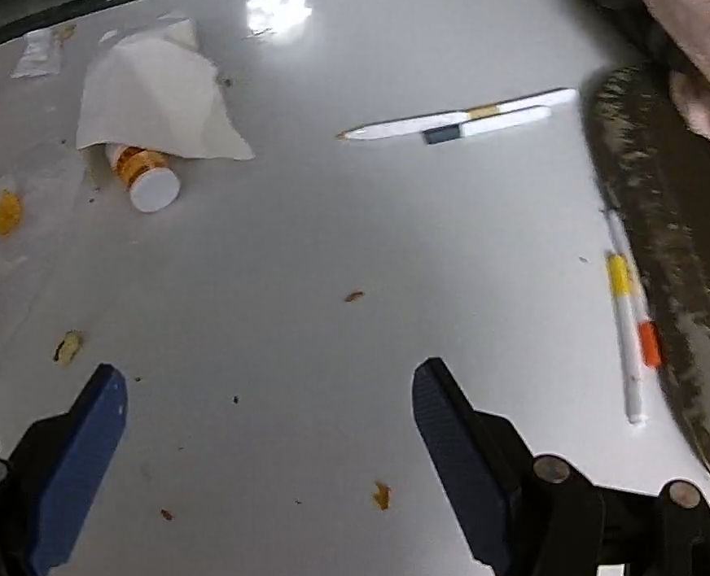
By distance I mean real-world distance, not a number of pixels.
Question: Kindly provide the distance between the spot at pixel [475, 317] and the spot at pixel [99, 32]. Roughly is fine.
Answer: ~54 cm

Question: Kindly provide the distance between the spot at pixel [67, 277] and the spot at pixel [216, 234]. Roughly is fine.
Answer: ~13 cm

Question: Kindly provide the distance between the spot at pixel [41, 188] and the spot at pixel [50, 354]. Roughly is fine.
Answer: ~17 cm

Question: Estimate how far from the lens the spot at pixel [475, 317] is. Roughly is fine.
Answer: About 33 cm from the camera.

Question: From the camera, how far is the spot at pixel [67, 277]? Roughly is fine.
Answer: 34 cm or so.

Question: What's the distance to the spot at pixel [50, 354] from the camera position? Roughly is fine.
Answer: Roughly 31 cm from the viewpoint.

